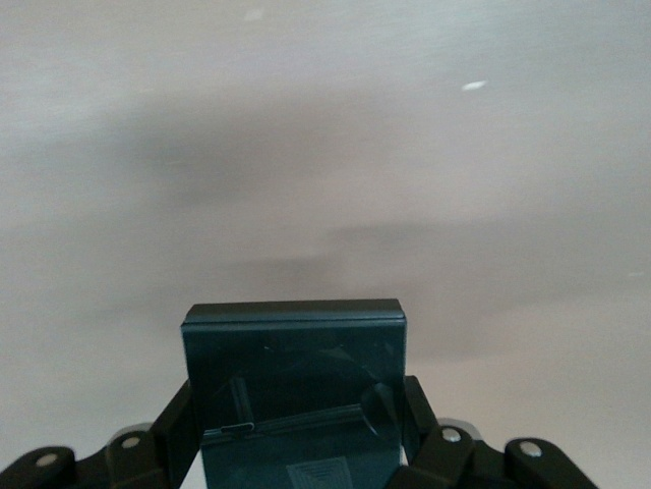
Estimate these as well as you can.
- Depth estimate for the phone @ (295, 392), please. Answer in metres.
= 0.131
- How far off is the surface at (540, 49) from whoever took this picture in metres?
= 0.167
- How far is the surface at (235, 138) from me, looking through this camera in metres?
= 0.181
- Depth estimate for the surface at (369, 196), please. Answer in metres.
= 0.192
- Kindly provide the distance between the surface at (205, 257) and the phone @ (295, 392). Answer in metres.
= 0.100
